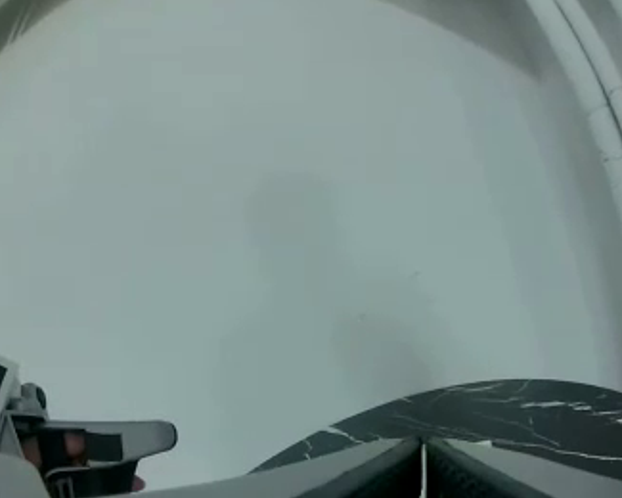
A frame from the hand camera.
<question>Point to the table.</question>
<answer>(580,422)</answer>
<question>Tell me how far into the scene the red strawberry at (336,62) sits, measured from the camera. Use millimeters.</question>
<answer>Not in the image</answer>
